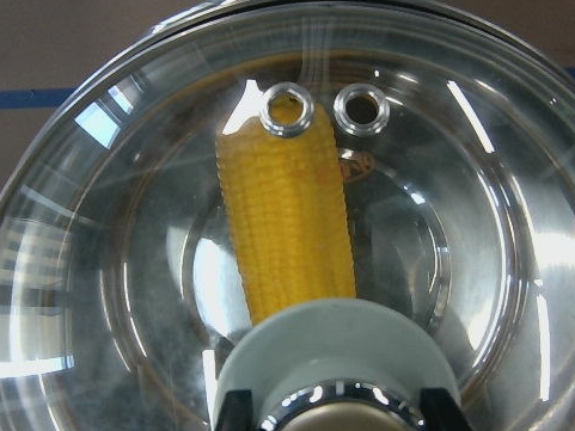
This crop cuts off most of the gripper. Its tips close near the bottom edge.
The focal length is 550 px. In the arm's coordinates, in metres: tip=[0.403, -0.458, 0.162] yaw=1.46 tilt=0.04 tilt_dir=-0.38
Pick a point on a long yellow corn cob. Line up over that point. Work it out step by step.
Long yellow corn cob: at (282, 184)
Where the gripper would land: (336, 418)
Gap right in the picture ≈ -0.017 m
Gap up in the picture ≈ 0.063 m
Picture right, in the arm's axes = (cos(yaw), sin(yaw)) = (cos(1.46), sin(1.46)) = (0.111, 0.994)
Picture up, in the arm's axes = (-sin(yaw), cos(yaw)) = (-0.994, 0.111)
Move = gap right · picture right + gap up · picture up = -0.017 · (0.111, 0.994) + 0.063 · (-0.994, 0.111) = (-0.065, -0.010) m
New position = tip + move = (0.403, -0.458) + (-0.065, -0.010) = (0.338, -0.468) m
Distance to move = √((-0.065)² + (-0.010)²) = 0.066 m
Lined up before moving (within 0.02 m)? 0.066 ≥ 0.02, so no
